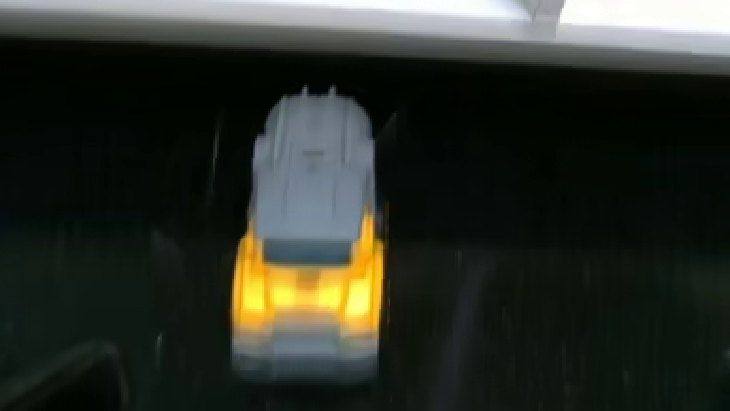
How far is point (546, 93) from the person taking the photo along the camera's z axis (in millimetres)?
403

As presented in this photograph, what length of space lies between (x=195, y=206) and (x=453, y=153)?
0.147 metres

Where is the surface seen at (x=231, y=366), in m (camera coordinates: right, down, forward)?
(-0.055, 0.066, 0.252)

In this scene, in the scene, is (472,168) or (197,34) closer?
(197,34)

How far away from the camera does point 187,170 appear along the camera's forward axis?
1.098 feet

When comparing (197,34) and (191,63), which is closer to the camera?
(197,34)

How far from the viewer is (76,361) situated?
0.090 m

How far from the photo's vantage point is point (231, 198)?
32.1 cm

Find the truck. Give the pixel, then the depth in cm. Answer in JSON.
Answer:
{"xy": [310, 234], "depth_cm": 21.6}

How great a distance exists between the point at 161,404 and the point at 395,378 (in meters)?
0.093

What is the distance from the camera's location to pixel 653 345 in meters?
0.268

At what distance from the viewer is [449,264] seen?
0.295 m

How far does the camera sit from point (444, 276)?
0.291 m

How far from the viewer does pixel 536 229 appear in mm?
315

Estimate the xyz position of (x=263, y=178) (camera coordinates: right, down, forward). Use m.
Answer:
(-0.038, -0.010, 0.233)

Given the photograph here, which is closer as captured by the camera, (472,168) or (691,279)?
(691,279)

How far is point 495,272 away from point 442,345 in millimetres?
51

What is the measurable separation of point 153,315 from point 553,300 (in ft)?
0.591
